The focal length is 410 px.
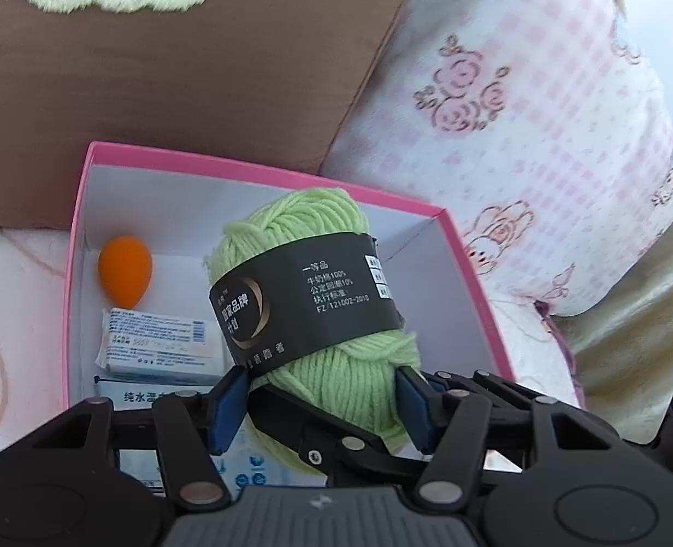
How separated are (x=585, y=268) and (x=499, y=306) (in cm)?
17.1

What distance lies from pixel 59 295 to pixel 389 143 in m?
0.279

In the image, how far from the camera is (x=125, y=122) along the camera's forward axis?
20.1 cm

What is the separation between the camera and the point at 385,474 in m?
0.095

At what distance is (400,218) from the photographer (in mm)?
344

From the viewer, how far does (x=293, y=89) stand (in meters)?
0.238

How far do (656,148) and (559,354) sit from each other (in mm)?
336

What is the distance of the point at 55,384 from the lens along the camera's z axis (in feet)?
0.679

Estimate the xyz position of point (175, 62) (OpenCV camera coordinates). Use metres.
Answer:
(-0.087, -0.117, 0.191)

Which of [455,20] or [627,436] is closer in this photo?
[455,20]

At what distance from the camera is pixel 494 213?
1.299ft

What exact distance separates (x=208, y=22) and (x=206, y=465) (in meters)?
0.213

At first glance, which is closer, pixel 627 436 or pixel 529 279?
pixel 529 279

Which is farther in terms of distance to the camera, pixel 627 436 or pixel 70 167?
pixel 627 436

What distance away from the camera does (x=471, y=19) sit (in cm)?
25.3

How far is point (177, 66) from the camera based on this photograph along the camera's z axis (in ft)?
0.634

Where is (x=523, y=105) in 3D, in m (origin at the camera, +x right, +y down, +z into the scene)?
(0.163, -0.145, 0.304)
